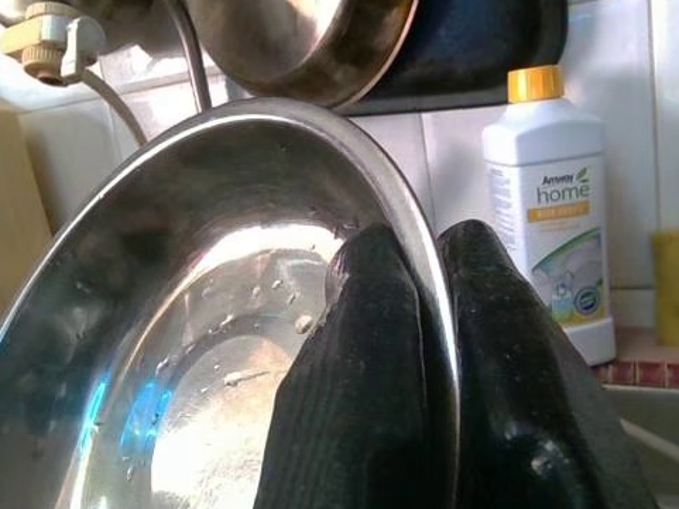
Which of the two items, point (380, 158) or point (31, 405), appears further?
point (31, 405)

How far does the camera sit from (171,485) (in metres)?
0.164

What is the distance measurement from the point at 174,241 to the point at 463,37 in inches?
12.85

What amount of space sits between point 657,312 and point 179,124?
408 millimetres

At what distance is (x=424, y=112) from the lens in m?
0.503

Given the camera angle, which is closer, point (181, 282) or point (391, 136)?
point (181, 282)

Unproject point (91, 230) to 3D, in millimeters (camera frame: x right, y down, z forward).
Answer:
(-75, -7, 174)

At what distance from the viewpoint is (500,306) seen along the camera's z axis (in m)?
0.070

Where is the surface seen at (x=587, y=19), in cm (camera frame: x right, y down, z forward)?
(19.5, -18.5, 42.6)

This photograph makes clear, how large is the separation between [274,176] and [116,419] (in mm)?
93

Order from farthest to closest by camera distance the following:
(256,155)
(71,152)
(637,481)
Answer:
1. (71,152)
2. (256,155)
3. (637,481)

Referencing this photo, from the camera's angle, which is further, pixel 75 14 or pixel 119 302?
pixel 75 14

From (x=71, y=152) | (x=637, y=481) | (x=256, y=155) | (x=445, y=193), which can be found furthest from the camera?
(x=71, y=152)

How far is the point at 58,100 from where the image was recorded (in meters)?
0.711

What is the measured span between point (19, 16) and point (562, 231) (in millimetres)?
517

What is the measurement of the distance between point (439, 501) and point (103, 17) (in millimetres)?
548

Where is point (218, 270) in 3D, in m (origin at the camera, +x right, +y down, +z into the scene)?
(-0.038, 0.005, 0.183)

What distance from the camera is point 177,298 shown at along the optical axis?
0.618 ft

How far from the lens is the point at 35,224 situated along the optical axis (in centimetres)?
71.4

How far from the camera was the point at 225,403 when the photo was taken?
0.536 ft

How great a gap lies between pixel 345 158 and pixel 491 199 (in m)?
0.345

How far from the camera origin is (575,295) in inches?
15.86

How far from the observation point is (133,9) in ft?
1.770
